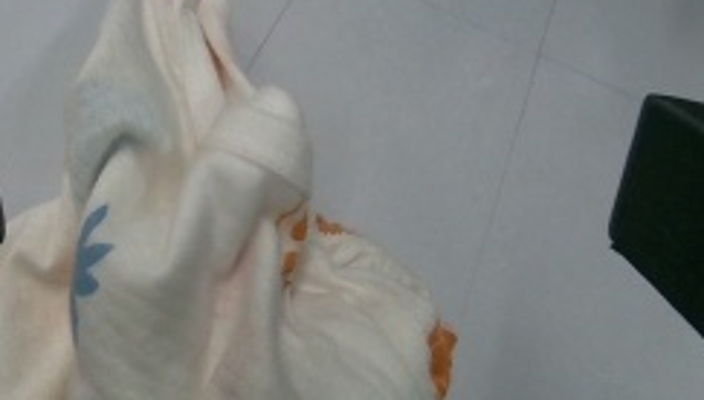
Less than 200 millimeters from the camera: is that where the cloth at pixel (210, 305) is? Yes
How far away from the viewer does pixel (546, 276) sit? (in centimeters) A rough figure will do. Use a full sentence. Measured from the camera, pixel (546, 276) is 20 centimeters away.
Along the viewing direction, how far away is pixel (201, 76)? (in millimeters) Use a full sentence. The distance between the lens and pixel (201, 76) is 158 millimeters.
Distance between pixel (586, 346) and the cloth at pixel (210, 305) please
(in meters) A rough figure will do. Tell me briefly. Straight-line distance, pixel (586, 346) to the cloth at pixel (210, 305): 0.12 meters.
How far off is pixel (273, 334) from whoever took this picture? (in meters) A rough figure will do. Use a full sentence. The estimated depth of pixel (273, 334) from the camera is 0.12 meters.
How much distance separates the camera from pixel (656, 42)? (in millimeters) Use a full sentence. The camera is separated from pixel (656, 42) by 267 millimeters.
